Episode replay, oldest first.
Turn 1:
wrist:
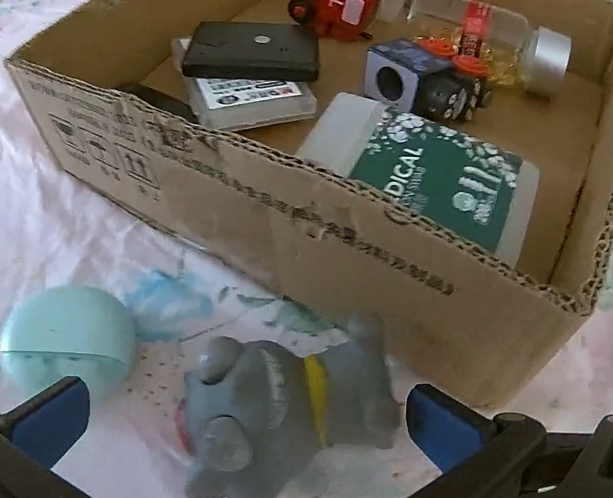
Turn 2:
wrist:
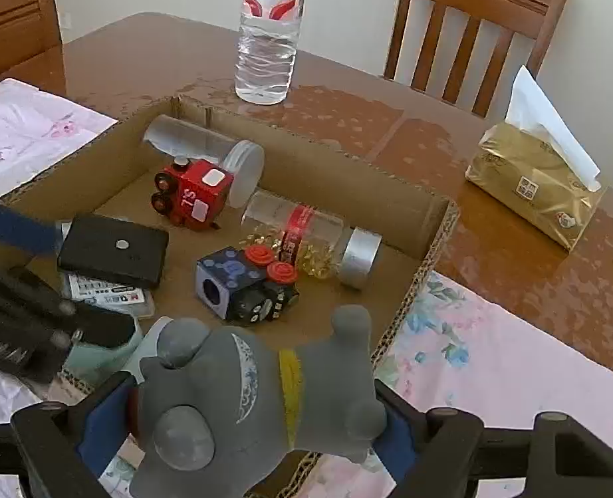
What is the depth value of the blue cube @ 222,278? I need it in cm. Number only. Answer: 29.1
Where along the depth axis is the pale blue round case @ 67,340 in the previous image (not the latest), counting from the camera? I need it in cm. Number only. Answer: 16.7
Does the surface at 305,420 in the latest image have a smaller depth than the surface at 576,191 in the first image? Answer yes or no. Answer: Yes
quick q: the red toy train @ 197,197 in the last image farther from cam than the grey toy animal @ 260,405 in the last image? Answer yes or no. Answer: Yes
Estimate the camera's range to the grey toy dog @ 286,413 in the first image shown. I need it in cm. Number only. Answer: 13.1
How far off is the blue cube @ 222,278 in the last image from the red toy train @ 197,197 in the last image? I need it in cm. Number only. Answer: 7.4
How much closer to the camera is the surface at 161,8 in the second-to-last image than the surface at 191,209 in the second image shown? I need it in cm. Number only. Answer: 8.9
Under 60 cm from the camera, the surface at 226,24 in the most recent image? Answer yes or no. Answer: No
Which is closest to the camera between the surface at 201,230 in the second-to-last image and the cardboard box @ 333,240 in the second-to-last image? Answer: cardboard box @ 333,240 in the second-to-last image
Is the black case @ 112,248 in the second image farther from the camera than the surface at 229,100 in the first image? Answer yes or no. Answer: Yes
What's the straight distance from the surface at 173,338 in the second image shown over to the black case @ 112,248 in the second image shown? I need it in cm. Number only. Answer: 21.1
